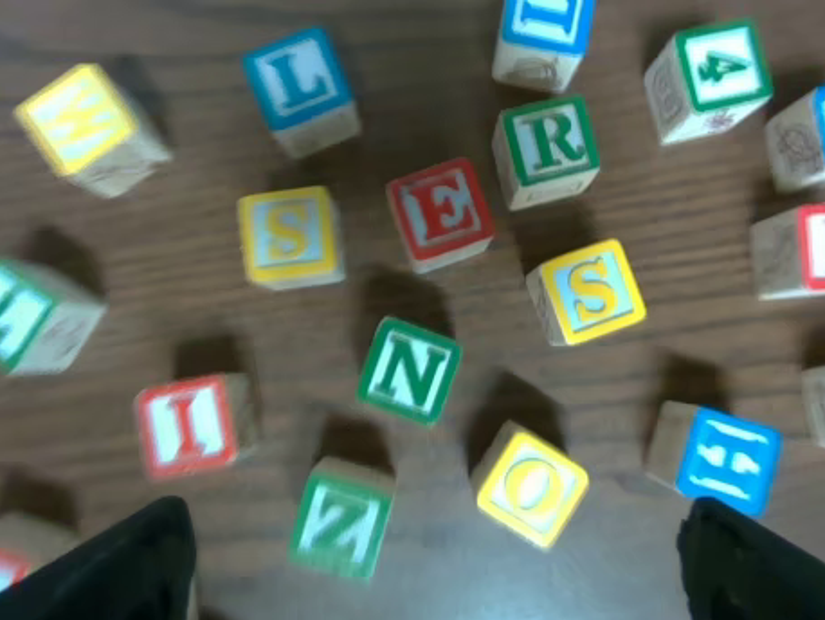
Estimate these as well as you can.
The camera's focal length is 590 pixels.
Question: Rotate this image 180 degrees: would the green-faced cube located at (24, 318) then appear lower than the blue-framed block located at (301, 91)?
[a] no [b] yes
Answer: a

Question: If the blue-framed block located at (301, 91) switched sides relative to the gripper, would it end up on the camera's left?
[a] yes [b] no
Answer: b

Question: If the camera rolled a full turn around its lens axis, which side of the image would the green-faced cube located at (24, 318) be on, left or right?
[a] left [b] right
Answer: a

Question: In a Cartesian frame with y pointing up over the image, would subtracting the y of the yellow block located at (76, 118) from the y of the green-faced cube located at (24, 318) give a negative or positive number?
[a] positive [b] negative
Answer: b

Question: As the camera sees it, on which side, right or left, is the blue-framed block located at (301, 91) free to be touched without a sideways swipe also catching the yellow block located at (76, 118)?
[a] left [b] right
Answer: b

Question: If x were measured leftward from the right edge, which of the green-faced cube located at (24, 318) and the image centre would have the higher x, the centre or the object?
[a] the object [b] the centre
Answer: a

